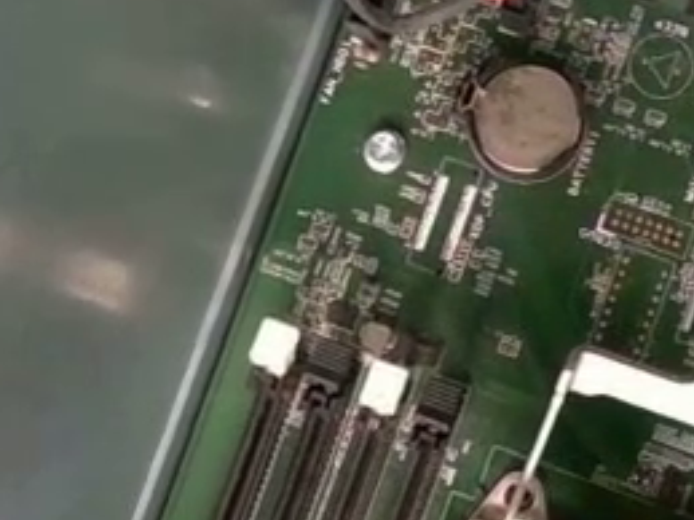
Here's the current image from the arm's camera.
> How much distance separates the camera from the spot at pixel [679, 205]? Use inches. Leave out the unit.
7.5
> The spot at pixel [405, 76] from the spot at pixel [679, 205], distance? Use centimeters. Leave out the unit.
5.7
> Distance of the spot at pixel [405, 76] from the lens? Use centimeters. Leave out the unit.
20.3
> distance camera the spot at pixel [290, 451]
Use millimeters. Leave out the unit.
200
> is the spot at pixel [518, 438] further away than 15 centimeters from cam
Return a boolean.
true
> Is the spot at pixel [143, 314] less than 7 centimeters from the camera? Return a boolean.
false
